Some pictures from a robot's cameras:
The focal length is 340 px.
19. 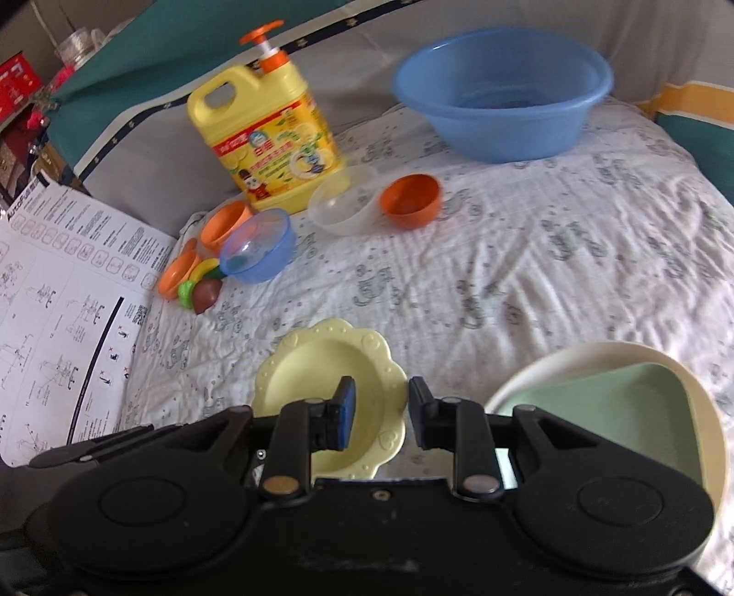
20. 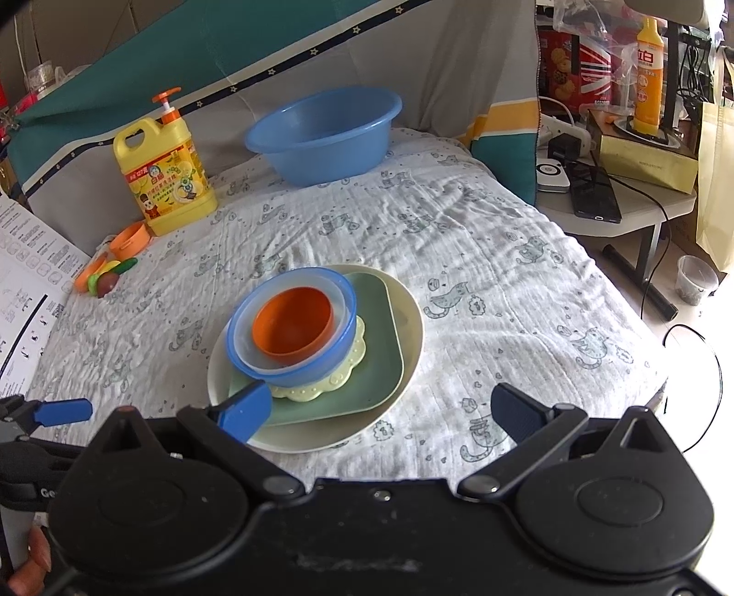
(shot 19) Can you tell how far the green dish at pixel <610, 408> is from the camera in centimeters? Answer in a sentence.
The green dish at pixel <610, 408> appears at a camera distance of 17.9 cm.

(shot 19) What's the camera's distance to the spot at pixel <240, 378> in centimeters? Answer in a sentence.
The camera depth at the spot at pixel <240, 378> is 32.8 cm.

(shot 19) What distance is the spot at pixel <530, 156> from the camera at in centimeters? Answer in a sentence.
The distance from the camera to the spot at pixel <530, 156> is 33.5 cm.

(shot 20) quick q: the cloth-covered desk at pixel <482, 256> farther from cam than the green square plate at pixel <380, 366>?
Yes.

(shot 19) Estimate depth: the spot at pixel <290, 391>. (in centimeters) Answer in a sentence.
From where the picture was taken, the spot at pixel <290, 391> is about 17.4 cm away.

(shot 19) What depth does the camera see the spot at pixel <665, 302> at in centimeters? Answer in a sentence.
The photo places the spot at pixel <665, 302> at a depth of 20.2 cm.

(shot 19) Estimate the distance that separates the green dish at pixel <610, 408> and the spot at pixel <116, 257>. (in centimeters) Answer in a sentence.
A straight line from the green dish at pixel <610, 408> to the spot at pixel <116, 257> would be 81.8 cm long.

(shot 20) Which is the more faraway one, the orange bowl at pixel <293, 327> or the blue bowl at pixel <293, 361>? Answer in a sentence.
Of the orange bowl at pixel <293, 327> and the blue bowl at pixel <293, 361>, the one with the larger depth is the orange bowl.

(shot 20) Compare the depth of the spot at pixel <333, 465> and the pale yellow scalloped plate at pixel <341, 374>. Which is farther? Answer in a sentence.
For the spot at pixel <333, 465> versus the pale yellow scalloped plate at pixel <341, 374>, the deeper object is the pale yellow scalloped plate at pixel <341, 374>.

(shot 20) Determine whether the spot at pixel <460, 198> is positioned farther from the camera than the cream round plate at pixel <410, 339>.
Yes.

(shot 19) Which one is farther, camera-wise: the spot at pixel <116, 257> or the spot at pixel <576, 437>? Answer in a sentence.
Comparing the spot at pixel <576, 437> and the spot at pixel <116, 257>, the more distant object is the spot at pixel <116, 257>.

